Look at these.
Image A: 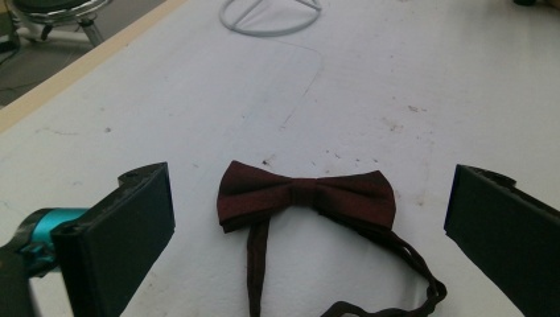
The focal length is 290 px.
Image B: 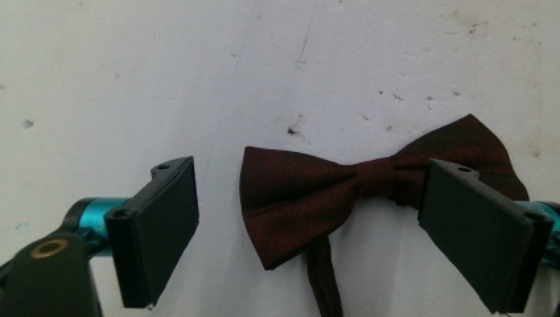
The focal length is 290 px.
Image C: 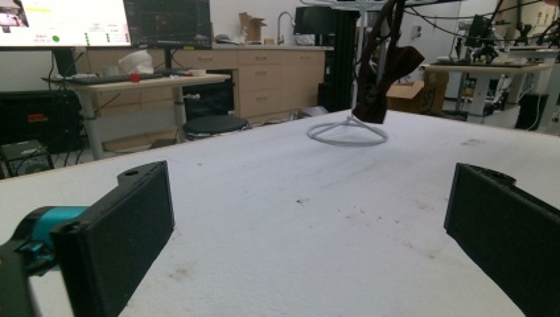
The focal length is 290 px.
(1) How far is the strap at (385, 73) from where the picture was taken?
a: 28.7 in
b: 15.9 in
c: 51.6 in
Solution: b: 15.9 in
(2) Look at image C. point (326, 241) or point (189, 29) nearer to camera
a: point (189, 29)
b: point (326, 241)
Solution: b: point (326, 241)
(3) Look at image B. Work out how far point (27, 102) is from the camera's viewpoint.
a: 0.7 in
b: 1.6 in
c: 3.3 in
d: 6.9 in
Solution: d: 6.9 in
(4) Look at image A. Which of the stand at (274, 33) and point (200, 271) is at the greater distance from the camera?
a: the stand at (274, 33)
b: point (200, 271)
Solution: a: the stand at (274, 33)
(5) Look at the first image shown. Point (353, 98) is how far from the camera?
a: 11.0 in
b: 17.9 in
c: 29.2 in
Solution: a: 11.0 in
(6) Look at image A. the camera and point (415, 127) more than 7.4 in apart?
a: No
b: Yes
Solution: b: Yes
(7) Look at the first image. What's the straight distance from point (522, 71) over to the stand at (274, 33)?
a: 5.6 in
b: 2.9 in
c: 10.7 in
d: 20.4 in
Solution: c: 10.7 in
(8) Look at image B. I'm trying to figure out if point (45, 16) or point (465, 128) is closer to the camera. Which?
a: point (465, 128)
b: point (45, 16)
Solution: a: point (465, 128)
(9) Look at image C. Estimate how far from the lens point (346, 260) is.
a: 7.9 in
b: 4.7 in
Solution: a: 7.9 in
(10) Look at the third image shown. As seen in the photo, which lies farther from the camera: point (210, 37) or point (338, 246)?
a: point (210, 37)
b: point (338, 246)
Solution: a: point (210, 37)
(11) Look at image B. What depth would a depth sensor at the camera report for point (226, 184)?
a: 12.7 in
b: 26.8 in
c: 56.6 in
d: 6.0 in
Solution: d: 6.0 in
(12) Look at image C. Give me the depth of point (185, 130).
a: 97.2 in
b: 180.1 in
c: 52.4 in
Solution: c: 52.4 in
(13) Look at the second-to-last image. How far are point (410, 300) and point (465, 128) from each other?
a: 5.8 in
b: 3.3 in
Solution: b: 3.3 in
